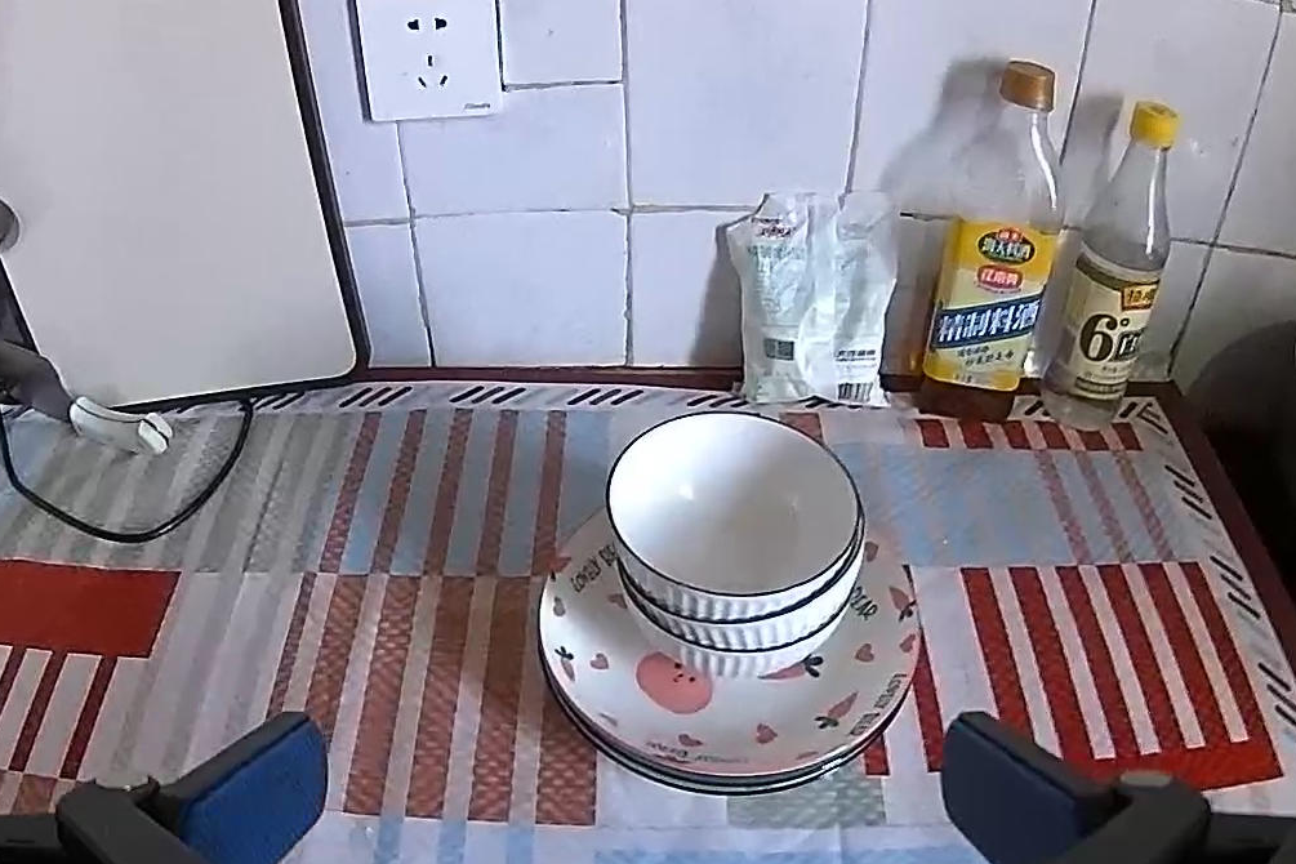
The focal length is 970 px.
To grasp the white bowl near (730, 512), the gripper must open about 11.8 cm.
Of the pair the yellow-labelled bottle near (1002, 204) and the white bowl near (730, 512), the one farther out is the yellow-labelled bottle.
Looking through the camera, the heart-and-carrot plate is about 47.4 cm away.
